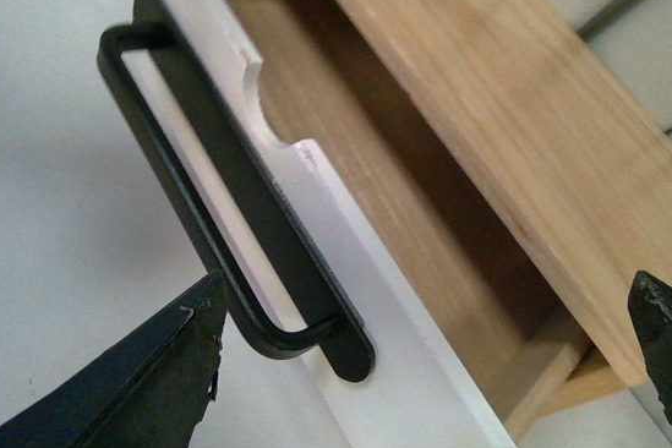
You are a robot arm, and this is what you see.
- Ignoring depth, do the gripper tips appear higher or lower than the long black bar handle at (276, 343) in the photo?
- higher
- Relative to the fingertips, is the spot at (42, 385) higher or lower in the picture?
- lower
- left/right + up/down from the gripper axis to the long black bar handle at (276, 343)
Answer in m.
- 0.044 m left and 0.066 m down
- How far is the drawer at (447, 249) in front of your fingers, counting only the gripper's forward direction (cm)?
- 15.9 cm
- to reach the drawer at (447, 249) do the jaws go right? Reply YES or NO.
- YES
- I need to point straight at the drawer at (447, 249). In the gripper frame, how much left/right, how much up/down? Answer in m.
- 0.033 m right and 0.118 m down
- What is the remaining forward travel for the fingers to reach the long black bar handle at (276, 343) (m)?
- 0.041 m
